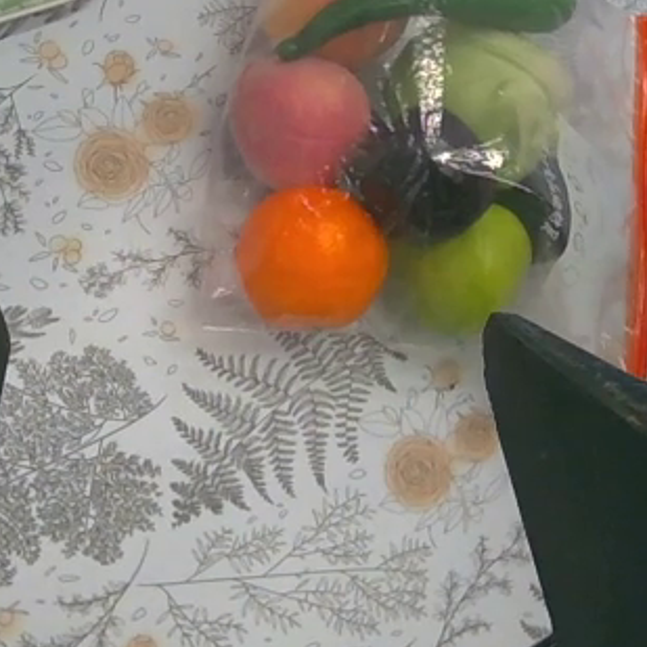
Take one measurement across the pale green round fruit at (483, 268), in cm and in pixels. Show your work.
Real span: about 6.4 cm
Opposite edges: (412, 301), (530, 247)
Apparent span = sqrt((530 - 412)^2 + (301 - 247)^2) = 130 px
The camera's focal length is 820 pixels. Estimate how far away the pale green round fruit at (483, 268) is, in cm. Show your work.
Distance from the camera = focal length * real span / apparent span = 820 * 6.4 / 130 = 40.4 cm
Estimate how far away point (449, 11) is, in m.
0.405
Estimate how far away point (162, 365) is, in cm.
42.8
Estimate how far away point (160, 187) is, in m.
0.447
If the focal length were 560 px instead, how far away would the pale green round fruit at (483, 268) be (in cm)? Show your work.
Distance from the camera = focal length * real span / apparent span = 560 * 6.4 / 130 = 27.6 cm
